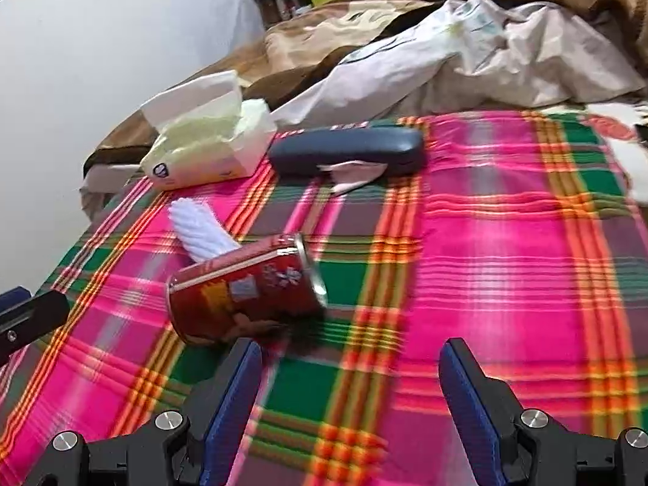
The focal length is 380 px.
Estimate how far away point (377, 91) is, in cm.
51.0
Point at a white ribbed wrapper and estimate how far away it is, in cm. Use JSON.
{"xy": [201, 231], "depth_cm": 27.0}
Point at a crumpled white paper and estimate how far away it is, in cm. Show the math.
Location: (355, 173)
Edge pixels: (331, 181), (376, 163)
Size in pixels = sqrt((376 - 331)^2 + (181 - 163)^2) = 48 px
Physical size: about 4.2 cm
Depth = focal length * physical size / size in pixels = 380 * 4.2 / 48 = 33.2 cm
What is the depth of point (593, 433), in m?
0.13
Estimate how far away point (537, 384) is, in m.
0.16
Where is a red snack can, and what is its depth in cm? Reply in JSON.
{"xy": [246, 289], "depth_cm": 19.4}
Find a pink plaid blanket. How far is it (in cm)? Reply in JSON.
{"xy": [507, 276], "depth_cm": 20.7}
